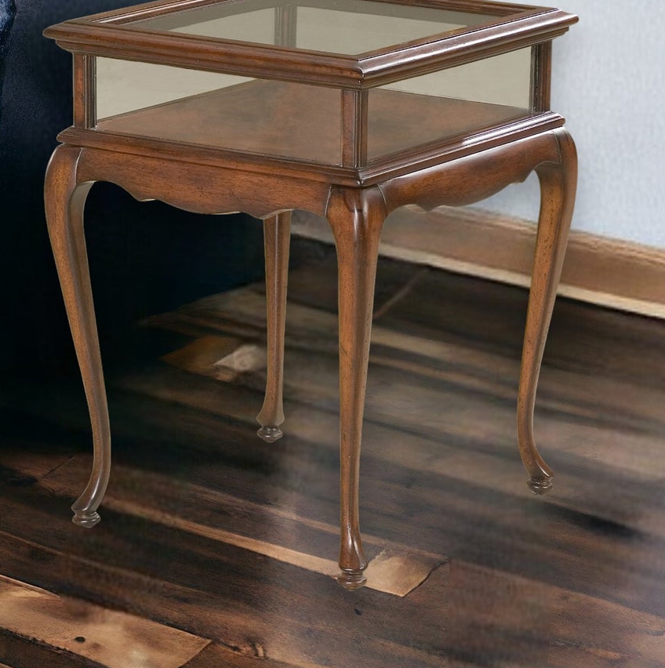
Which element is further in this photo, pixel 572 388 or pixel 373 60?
pixel 572 388

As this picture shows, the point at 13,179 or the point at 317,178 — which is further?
the point at 13,179

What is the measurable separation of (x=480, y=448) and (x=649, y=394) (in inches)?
11.9

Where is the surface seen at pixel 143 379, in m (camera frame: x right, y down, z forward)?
(-0.26, 0.06, 1.97)

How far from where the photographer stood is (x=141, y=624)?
1.40 m

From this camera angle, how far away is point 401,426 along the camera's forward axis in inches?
72.6

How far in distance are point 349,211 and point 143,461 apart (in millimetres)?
575

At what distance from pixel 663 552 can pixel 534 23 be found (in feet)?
1.92

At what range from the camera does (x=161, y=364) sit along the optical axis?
203 centimetres

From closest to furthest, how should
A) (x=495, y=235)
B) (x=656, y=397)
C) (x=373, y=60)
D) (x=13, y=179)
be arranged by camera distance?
(x=373, y=60) → (x=13, y=179) → (x=656, y=397) → (x=495, y=235)

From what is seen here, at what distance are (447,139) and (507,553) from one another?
0.46m

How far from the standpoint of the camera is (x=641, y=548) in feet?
5.08

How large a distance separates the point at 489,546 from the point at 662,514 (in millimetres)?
222

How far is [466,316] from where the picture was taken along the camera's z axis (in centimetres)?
222

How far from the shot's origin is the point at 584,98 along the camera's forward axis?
217 cm

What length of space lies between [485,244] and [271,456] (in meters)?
0.72

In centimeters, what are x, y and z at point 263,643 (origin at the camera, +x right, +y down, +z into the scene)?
(-7, 30, 137)

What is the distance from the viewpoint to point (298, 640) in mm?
1371

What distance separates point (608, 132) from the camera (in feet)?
7.09

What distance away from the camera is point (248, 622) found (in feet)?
4.60

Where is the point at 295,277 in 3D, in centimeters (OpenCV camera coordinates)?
(-6, -9, 237)

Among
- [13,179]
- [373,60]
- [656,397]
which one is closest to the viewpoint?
[373,60]
